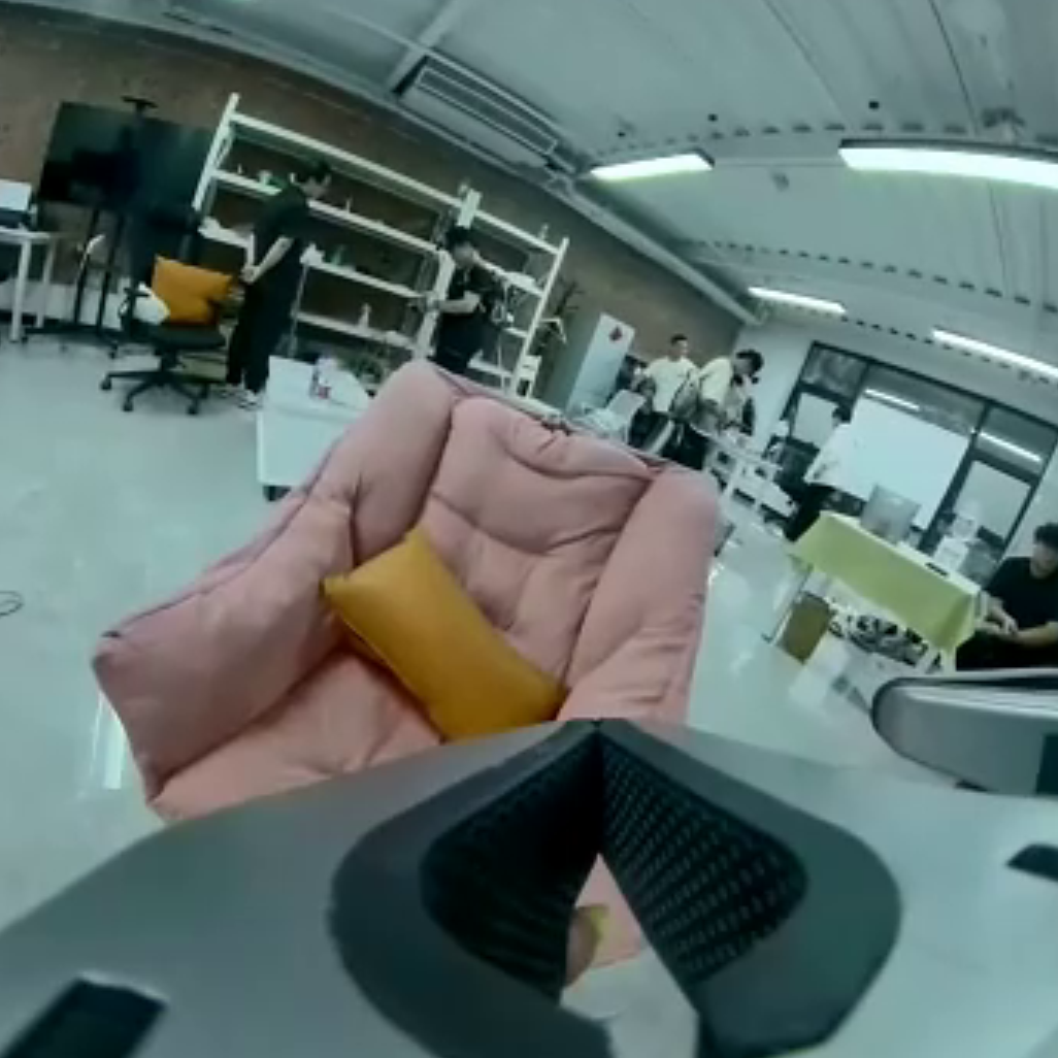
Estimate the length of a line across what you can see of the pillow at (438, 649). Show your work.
Real span ≈ 14.9 cm
Opposite edges: (399, 685), (480, 612)
Apparent span = sqrt((480 - 399)^2 + (685 - 612)^2) = 109 px
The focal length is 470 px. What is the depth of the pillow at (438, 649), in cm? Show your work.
Distance = focal length * real span / apparent span = 470 * 14.9 / 109 = 64.2 cm
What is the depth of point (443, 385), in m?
0.829
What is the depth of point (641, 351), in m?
5.443
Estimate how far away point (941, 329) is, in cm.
361.9
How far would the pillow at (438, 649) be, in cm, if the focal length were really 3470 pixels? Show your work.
Distance = focal length * real span / apparent span = 3470 * 14.9 / 109 = 474.3 cm
